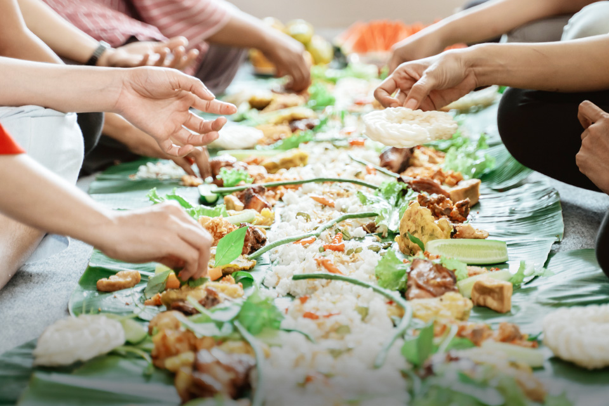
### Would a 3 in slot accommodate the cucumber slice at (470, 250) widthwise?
Yes.

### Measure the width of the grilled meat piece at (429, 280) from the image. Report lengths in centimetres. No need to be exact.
Somewhere near 6 cm.

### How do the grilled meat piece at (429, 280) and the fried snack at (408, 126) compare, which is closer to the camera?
The grilled meat piece is closer.

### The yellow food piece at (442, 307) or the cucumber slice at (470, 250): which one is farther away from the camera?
My answer is the cucumber slice.

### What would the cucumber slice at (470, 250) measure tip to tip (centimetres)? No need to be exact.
Best guess, 10 cm.

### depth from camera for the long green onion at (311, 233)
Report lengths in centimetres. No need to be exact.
Roughly 101 cm.

